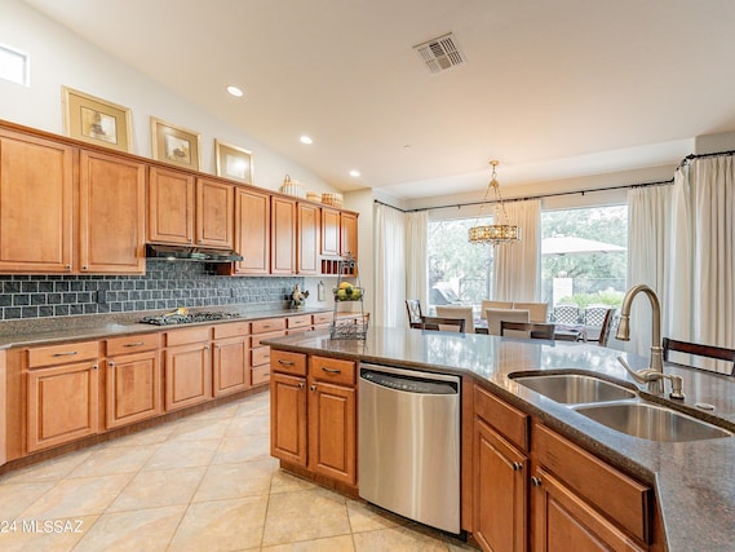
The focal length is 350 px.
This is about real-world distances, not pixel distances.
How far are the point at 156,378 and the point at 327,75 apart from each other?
3.19 m

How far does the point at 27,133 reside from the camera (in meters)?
2.76

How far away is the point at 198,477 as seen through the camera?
2467 mm

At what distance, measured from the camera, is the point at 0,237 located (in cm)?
264

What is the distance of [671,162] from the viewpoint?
442cm

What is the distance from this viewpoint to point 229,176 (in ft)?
14.7

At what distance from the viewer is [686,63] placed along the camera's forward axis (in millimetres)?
2651

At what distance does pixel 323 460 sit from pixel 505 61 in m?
3.29

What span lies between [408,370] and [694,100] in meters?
3.59

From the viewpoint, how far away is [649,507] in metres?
0.81

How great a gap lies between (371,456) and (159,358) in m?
2.30

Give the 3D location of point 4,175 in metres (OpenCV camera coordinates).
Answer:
(-2.59, -0.72, 2.66)

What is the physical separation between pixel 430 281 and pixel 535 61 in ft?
14.0

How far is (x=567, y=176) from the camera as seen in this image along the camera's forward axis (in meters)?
5.17

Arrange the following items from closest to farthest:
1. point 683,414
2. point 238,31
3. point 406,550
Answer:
point 683,414 → point 406,550 → point 238,31

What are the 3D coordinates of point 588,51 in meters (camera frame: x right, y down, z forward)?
(1.70, -1.73, 2.64)

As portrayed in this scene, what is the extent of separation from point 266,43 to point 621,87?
3.10 meters

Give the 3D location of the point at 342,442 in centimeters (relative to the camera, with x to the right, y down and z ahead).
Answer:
(-14, 99, 212)

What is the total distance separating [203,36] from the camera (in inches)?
124

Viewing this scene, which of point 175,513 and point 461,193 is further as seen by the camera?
point 461,193

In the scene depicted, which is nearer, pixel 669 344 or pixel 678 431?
pixel 678 431

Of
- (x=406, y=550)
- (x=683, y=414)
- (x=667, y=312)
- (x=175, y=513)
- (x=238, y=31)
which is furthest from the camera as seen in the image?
(x=667, y=312)
